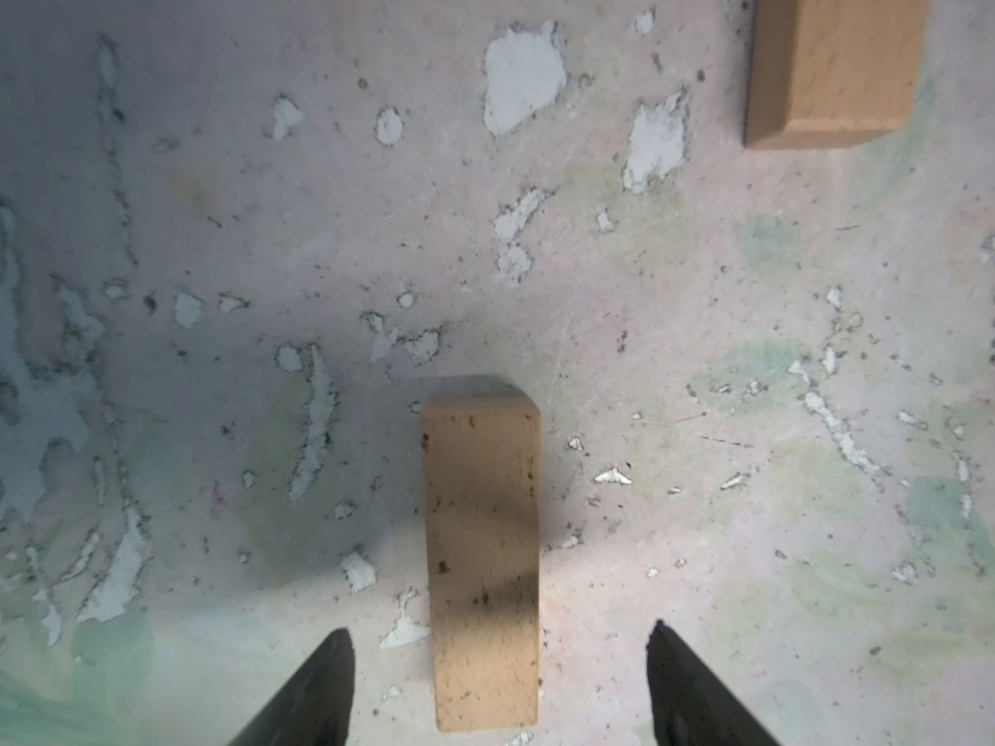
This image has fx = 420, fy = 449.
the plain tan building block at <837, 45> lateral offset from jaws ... Right 7 cm
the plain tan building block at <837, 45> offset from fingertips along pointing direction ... 5 cm
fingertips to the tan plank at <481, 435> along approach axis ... 2 cm
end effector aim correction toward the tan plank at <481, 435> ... Left 0 cm, up 3 cm
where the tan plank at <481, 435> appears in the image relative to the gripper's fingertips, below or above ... Above
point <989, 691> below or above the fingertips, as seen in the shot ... Below
